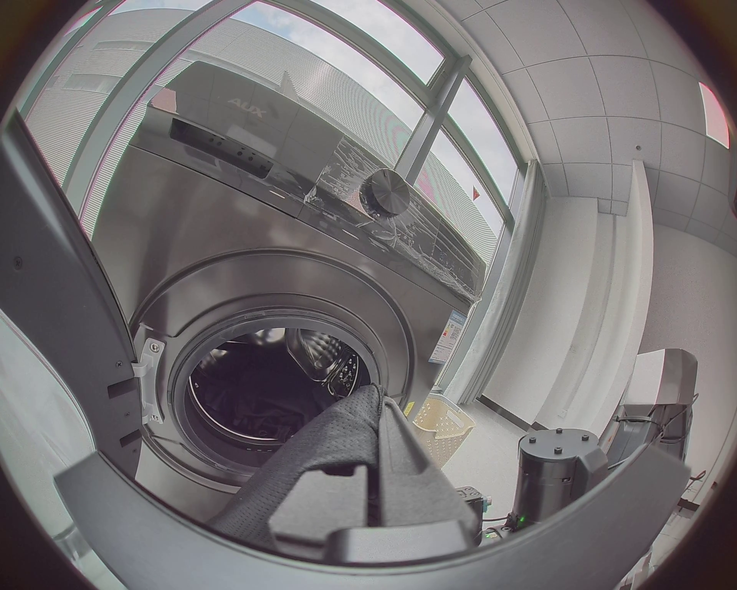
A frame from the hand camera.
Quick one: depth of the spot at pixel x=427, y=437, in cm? 55.1
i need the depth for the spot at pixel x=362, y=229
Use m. 0.228
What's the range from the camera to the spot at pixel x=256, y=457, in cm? 27.0
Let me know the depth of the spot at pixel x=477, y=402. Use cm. 195.7
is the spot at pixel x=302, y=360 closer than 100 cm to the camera Yes
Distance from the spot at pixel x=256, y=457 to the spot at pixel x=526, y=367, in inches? 98.3
